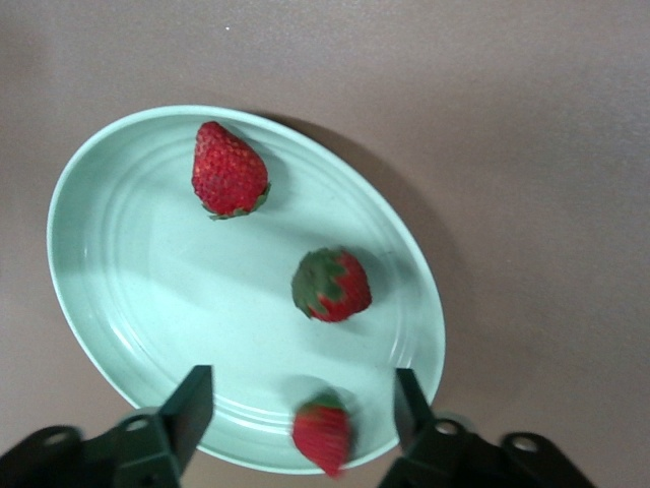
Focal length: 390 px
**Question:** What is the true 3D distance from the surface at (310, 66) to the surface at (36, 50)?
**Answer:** ~13.4 centimetres

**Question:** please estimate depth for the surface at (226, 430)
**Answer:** ~23.5 centimetres

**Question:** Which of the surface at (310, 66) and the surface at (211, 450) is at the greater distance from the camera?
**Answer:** the surface at (211, 450)

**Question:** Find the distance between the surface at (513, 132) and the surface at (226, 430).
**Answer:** ~21.9 centimetres

